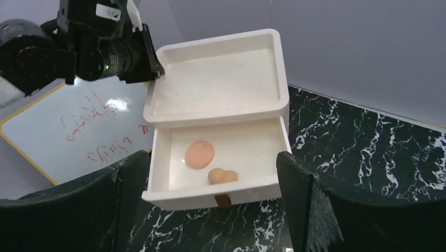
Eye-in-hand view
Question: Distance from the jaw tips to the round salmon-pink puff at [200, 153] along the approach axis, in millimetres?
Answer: 170mm

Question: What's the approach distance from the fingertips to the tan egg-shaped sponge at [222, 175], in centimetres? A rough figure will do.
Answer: 11cm

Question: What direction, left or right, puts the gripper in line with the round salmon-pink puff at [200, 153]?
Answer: left

